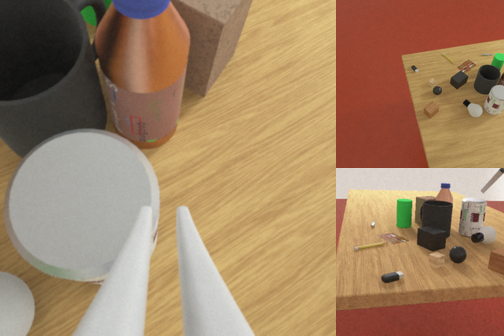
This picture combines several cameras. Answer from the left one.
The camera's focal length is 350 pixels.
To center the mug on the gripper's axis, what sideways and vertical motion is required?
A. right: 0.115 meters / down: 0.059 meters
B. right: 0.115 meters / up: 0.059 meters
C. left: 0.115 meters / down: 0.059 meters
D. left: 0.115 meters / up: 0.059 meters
D.

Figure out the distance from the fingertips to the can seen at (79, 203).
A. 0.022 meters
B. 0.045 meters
B.

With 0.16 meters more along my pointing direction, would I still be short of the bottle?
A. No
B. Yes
A.

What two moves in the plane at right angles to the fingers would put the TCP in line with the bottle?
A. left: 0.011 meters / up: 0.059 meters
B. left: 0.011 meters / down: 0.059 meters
A.

